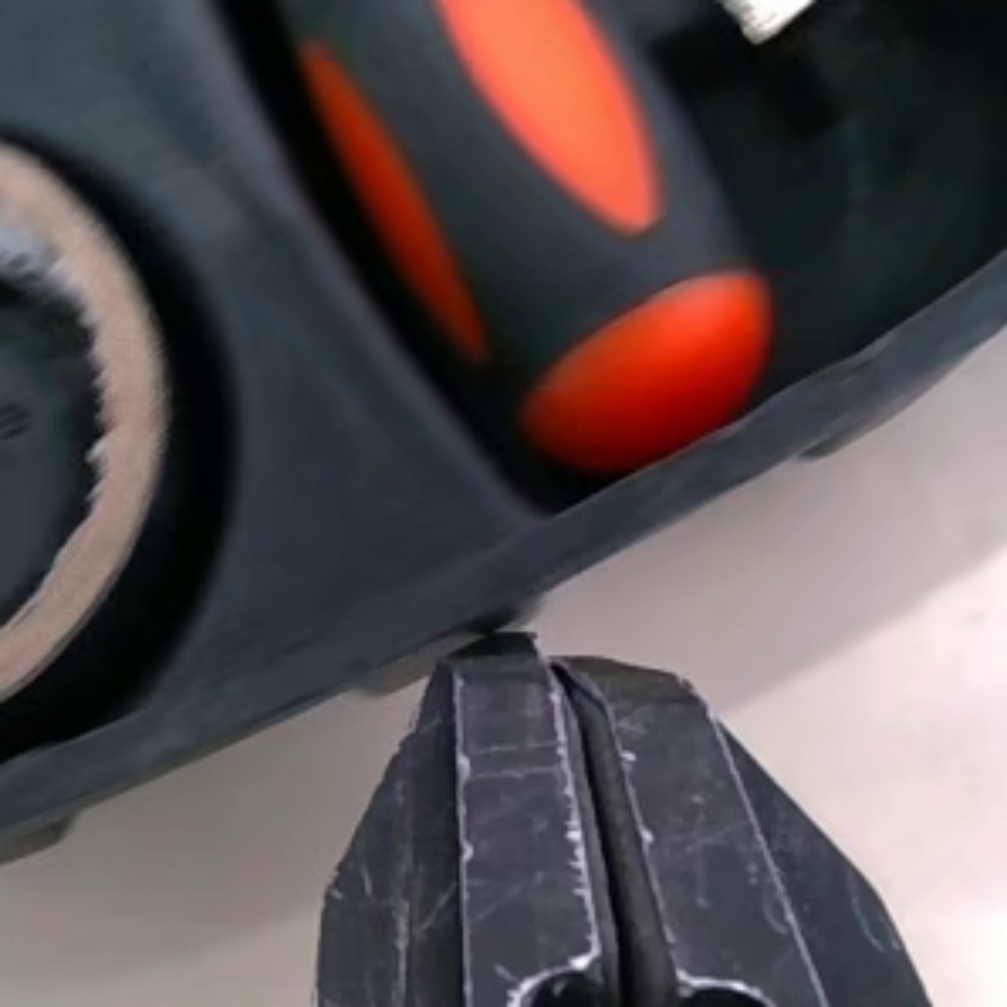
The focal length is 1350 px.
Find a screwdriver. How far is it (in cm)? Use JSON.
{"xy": [528, 174], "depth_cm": 10.8}
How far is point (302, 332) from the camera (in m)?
0.115
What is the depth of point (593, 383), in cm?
10.9
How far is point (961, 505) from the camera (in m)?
0.132
